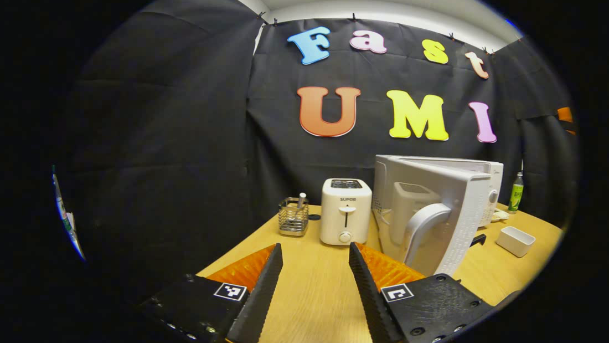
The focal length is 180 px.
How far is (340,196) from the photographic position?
1.253 ft

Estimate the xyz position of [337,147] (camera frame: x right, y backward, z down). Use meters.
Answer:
(0.151, -0.800, -0.128)

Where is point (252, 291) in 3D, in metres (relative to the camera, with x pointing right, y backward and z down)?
(-0.031, -0.074, 0.075)

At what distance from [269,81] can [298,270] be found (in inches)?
36.51

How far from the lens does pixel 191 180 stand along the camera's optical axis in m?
0.585

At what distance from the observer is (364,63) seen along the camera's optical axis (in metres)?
0.748

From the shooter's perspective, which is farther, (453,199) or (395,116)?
(395,116)

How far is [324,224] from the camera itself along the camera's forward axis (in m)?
0.407

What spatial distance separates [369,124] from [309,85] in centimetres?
37.6

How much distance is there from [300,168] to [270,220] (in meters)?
0.359

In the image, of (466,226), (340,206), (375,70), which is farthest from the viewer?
(375,70)

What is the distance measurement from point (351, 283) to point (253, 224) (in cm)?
73.9

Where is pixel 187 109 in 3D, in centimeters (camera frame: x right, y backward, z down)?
(-45.1, -53.1, -26.2)

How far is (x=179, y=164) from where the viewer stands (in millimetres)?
533

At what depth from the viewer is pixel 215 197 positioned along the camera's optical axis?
68.4 cm

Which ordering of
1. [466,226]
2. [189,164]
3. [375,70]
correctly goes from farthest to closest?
[375,70] → [189,164] → [466,226]

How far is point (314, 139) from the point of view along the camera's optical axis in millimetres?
812

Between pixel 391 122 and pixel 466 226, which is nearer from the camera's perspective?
pixel 466 226

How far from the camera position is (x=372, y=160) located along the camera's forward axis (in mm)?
777

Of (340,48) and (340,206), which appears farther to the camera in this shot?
(340,48)

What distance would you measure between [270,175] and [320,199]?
0.922 feet

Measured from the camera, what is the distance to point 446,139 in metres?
0.692

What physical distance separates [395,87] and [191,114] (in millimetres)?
949
